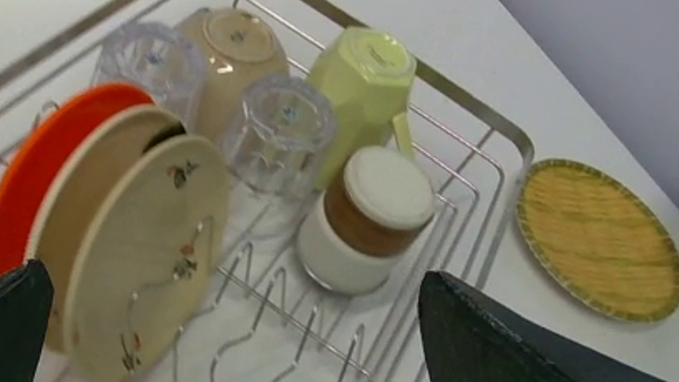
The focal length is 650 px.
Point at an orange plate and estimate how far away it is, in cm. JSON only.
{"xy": [55, 138], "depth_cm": 32.4}
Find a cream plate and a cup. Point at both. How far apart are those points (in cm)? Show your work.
Cream plate: pixel (151, 243), depth ≈ 38.8 cm
Cup: pixel (369, 216), depth ≈ 40.7 cm
Offset in the image plane ≈ 13.4 cm
Depth offset = 40.7 − 38.8 = 1.9 cm
Straight-line distance = √(offset in the image plane² + depth offset²) = √(13.4² + 1.9²) = 13.5 cm
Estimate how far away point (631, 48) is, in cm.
76.0
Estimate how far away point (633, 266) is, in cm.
60.6
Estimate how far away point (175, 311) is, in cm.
42.8
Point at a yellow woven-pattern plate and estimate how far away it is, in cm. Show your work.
Location: (595, 235)
Edges: (529, 171), (671, 313)
Span in pixels = √((671 − 529)² + (313 − 171)²) = 201 px
Physical span ≈ 17.5 cm
Distance = focal length × physical span / span in pixels = 650 × 17.5 / 201 = 56.6 cm
